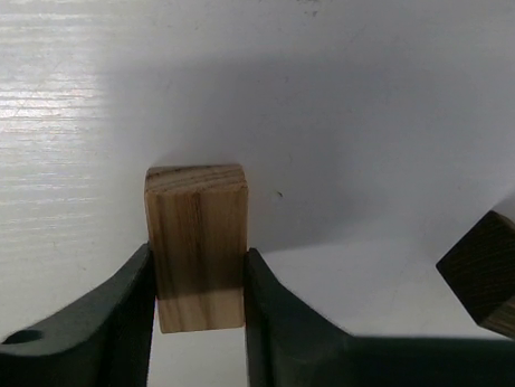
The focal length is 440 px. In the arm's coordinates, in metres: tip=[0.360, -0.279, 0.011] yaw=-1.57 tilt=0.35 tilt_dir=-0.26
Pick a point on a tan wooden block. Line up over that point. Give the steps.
Tan wooden block: at (196, 243)
Going straight down, the gripper lands at: (201, 251)
Error right in the picture ≈ -0.002 m
Error up in the picture ≈ 0.013 m
Picture right, in the arm's axes = (cos(yaw), sin(yaw)) = (cos(-1.57), sin(-1.57)) = (0.001, -1.000)
Picture up, in the arm's axes = (-sin(yaw), cos(yaw)) = (1.000, 0.001)
Move = error right · picture right + error up · picture up = -0.002 · (0.001, -1.000) + 0.013 · (1.000, 0.001) = (0.013, 0.002) m
Goal = tip + move = (0.360, -0.279) + (0.013, 0.002) = (0.373, -0.277) m
Distance to move = √(0.013² + 0.002²) = 0.013 m
Lined up before the move (within 0.02 m)? 0.013 < 0.02, so yes
